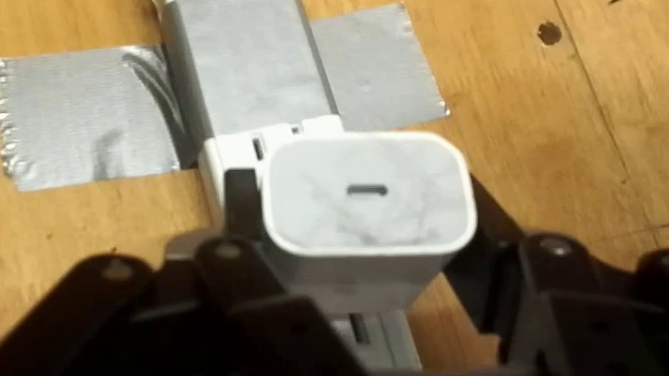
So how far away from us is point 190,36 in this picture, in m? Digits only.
0.212
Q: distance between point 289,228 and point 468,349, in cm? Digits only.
11.8
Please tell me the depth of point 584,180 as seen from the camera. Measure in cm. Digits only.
26.4
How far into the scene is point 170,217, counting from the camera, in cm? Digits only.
22.1
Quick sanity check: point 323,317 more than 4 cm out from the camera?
yes
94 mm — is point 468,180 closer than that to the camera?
no
